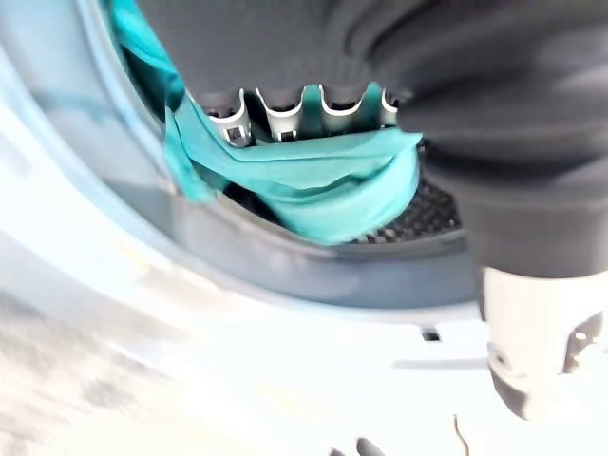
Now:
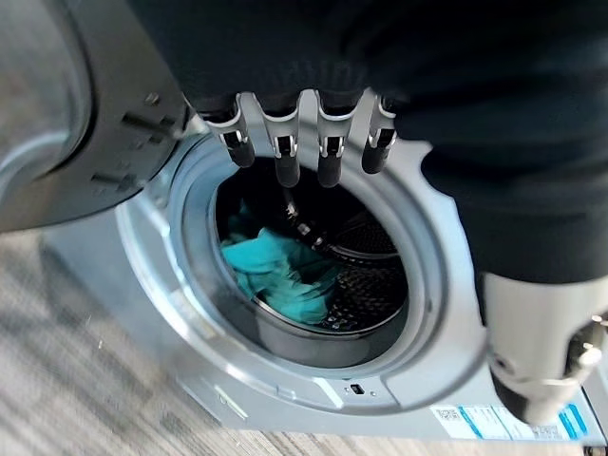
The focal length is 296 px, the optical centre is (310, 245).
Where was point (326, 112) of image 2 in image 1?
on the gripper
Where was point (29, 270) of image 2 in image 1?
out of view
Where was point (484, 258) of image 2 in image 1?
on the gripper
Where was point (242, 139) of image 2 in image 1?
on the gripper
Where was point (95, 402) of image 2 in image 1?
out of view
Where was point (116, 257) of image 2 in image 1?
out of view
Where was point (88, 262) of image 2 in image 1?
out of view
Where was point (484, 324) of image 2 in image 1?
on the gripper
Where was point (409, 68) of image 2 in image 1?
on the gripper
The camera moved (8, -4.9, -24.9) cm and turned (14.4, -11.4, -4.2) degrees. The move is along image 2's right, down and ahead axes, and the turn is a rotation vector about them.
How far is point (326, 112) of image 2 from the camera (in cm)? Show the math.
In image 1: it moves with the camera, so can't triangulate
Estimated depth ~ 12.6 cm
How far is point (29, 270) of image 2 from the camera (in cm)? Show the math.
In image 1: out of view, so can't triangulate
Estimated depth ~ 50.6 cm
